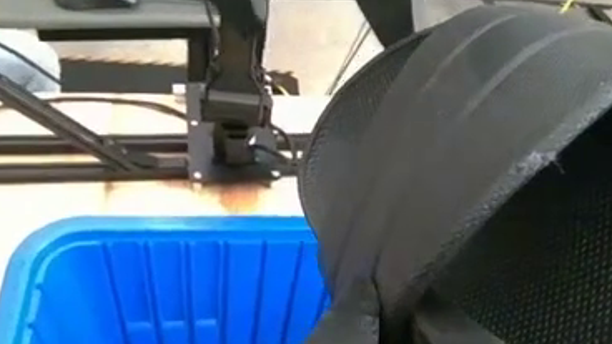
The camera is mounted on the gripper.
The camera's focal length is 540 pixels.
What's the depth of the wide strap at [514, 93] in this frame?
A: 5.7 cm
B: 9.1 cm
B
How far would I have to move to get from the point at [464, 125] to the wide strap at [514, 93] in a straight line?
1.0 cm
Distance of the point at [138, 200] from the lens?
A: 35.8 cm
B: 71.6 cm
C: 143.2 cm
B
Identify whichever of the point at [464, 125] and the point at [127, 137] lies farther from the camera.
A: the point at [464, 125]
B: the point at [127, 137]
B
